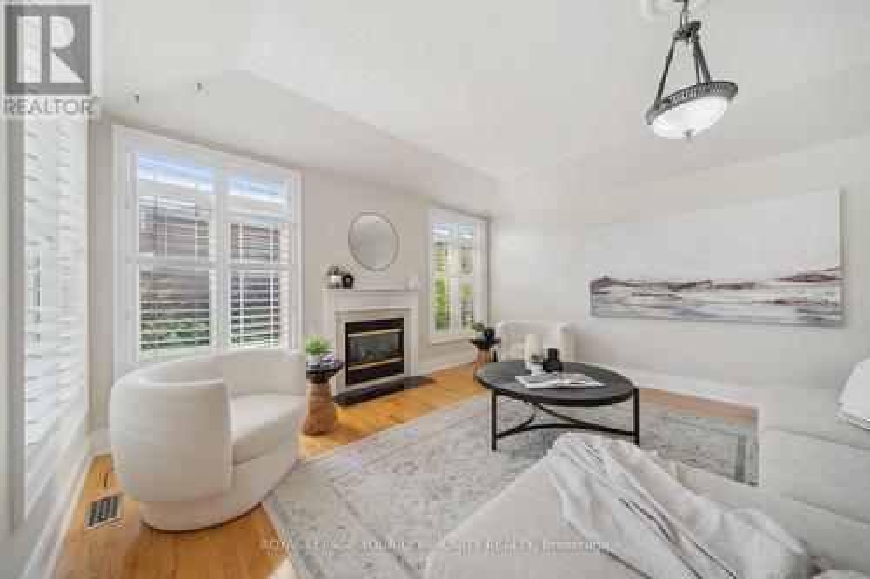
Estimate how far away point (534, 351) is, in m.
2.674
